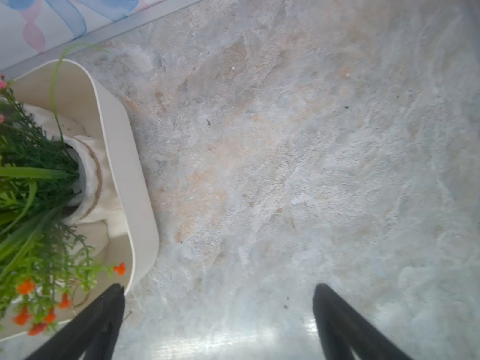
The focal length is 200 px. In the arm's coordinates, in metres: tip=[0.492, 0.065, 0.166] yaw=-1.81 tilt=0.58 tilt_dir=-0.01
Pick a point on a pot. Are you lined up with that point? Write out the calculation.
Pot: at (90, 171)
Where the gripper would land: (243, 237)
Error right in the picture ≈ -0.142 m
Error up in the picture ≈ 0.068 m
Picture right, in the arm's axes = (cos(yaw), sin(yaw)) = (cos(-1.81), sin(-1.81)) = (-0.237, -0.972)
Picture up, in the arm's axes = (-sin(yaw), cos(yaw)) = (0.972, -0.237)
Move = error right * picture right + error up * picture up = -0.142 * (-0.237, -0.972) + 0.068 * (0.972, -0.237) = (0.100, 0.122) m
Goal = tip + move = (0.492, 0.065) + (0.100, 0.122) = (0.592, 0.187) m
Length of the move = sqrt(0.100^2 + 0.122^2) = 0.158 m
Lined up (within 0.02 m)? 0.158 >= 0.02, so no
